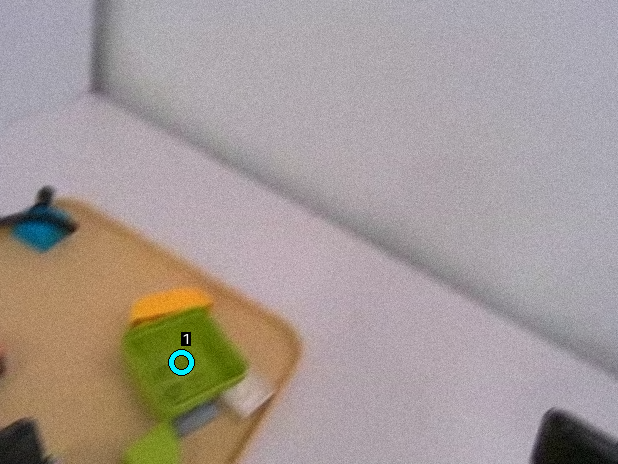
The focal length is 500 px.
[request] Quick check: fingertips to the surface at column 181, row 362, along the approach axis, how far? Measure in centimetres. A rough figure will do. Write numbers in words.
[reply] twenty-one centimetres
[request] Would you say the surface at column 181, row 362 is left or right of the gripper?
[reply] left
